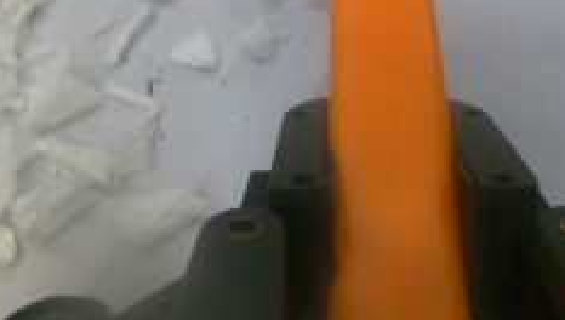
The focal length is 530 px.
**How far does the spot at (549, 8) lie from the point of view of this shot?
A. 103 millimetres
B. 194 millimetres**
B.

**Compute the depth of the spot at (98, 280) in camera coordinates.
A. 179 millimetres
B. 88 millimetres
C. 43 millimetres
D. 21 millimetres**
A.

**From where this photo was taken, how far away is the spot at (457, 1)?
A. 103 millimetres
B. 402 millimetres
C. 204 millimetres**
C.

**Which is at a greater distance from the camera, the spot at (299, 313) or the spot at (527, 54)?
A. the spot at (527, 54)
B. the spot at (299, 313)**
A.

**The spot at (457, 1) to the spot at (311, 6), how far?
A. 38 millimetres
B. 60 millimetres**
B.

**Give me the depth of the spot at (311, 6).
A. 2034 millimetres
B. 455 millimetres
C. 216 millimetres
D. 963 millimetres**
C.

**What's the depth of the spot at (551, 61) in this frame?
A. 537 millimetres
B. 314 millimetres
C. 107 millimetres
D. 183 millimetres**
D.

